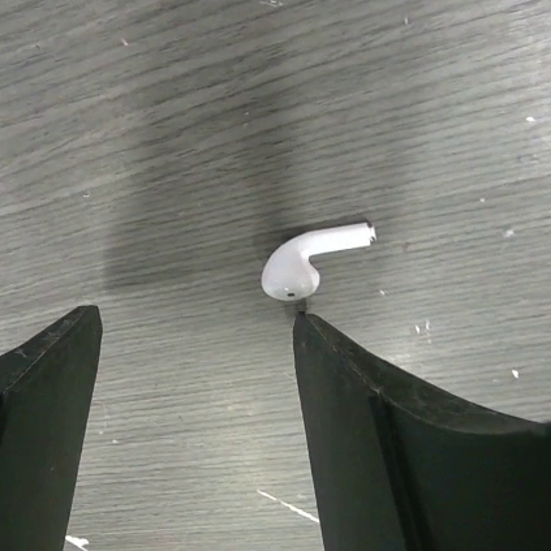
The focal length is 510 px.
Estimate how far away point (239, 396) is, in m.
0.173
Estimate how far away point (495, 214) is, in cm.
12.9
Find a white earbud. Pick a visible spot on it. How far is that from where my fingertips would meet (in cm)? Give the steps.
Where the fingertips would meet: at (194, 318), depth: about 14.9 cm
White earbud: at (289, 278), depth: about 14.3 cm
Ahead = object depth - fingertip depth = 14.3 - 14.9 = -0.6 cm
Right of the fingertips: about 2.7 cm
Down from the fingertips: about -1.2 cm
Total distance = sqrt(ahead^2 + right^2 + down^2) = sqrt((-0.6)^2 + 2.7^2 + (-1.2)^2) = 3.0 cm
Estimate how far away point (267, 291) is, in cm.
14.9
